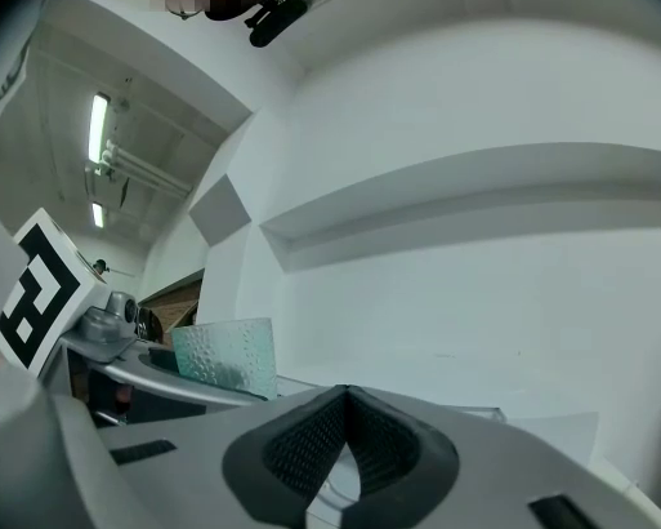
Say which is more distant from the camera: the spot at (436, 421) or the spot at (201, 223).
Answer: The spot at (201, 223)
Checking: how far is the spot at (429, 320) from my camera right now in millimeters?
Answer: 420 millimetres
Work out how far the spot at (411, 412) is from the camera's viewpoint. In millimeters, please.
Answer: 64 millimetres
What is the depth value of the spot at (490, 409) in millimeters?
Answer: 118 millimetres
